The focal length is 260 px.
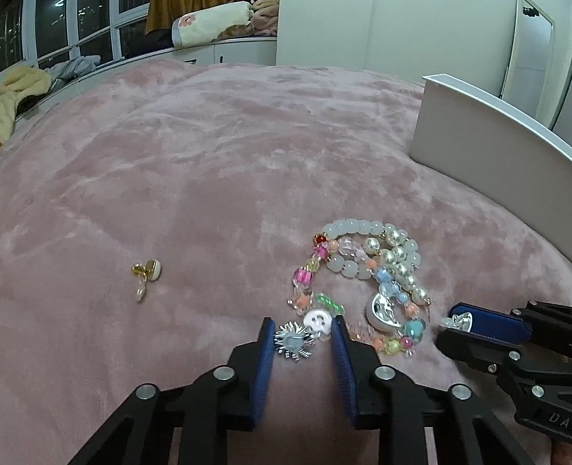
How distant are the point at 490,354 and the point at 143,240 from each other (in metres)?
0.213

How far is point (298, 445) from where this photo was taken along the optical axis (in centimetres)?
7.8

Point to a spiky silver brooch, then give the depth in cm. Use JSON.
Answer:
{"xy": [295, 341], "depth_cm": 11.2}

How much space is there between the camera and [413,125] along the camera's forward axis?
31.9 centimetres

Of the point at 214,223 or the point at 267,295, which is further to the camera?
the point at 214,223

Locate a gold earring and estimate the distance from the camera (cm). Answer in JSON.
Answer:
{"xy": [146, 272], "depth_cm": 13.1}

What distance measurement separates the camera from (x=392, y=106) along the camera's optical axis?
1.154 ft

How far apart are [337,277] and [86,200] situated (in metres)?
0.195

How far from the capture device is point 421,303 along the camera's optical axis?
0.134m

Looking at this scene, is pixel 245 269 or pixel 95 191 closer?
pixel 245 269

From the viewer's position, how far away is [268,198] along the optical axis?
18.1cm

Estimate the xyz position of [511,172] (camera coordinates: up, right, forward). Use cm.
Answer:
(6.8, 21.9, 17.7)

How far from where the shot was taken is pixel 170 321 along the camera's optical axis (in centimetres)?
11.4

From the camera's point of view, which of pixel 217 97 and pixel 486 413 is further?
pixel 217 97

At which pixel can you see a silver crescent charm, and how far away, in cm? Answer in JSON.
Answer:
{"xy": [379, 314], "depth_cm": 12.7}

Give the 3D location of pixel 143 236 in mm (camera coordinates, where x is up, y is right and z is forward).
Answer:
(0, -92, 149)

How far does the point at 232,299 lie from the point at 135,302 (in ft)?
0.178

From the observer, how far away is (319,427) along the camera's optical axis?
0.276ft

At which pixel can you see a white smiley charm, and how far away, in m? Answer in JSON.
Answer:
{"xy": [318, 320], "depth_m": 0.122}

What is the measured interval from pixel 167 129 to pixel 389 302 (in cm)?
26.5

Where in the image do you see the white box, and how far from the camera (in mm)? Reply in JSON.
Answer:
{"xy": [507, 148], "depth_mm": 167}

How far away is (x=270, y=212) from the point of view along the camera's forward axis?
17.2cm

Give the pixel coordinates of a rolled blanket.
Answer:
(213, 18)
